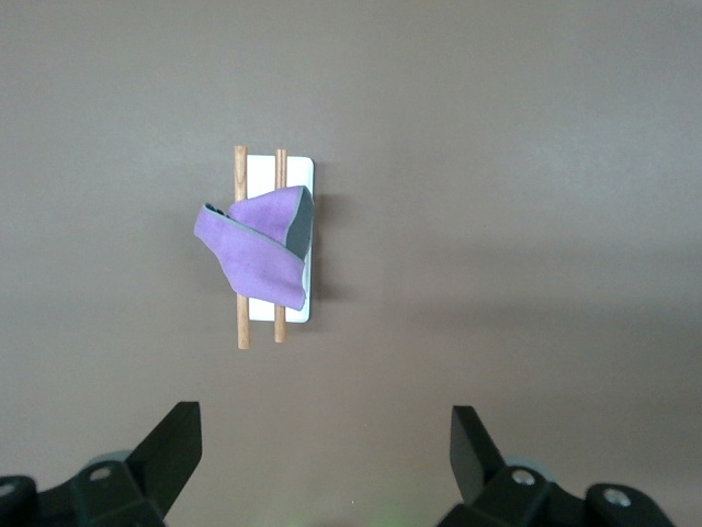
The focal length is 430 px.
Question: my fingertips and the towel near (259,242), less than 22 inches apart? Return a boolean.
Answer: True

